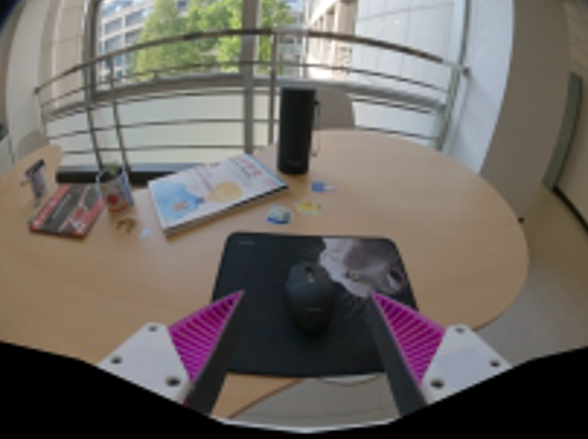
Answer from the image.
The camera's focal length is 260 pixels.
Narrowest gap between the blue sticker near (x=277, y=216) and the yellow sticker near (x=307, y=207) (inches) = 0.8
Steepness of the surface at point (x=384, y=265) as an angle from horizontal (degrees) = 1
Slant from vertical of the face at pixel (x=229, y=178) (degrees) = 89
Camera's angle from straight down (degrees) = 50
